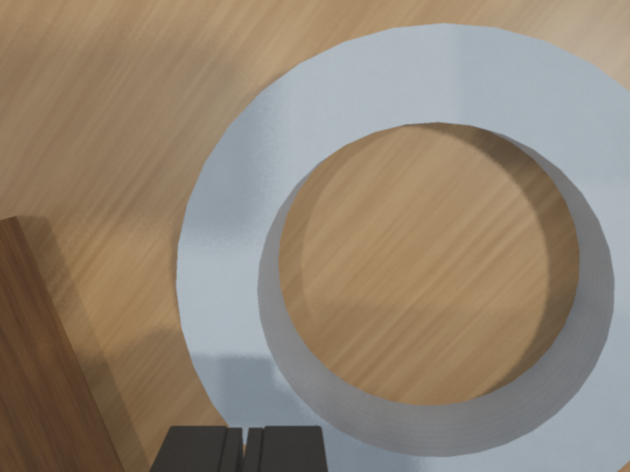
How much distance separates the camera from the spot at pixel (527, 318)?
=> 149 mm
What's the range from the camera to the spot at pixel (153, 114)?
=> 151 mm
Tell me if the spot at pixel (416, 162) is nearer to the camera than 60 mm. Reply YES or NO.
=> NO
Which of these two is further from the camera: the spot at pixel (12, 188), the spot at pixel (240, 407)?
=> the spot at pixel (12, 188)
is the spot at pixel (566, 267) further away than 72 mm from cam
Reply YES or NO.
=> YES
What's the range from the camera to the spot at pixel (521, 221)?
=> 144 mm
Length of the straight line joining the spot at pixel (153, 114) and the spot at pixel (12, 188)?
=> 46 mm
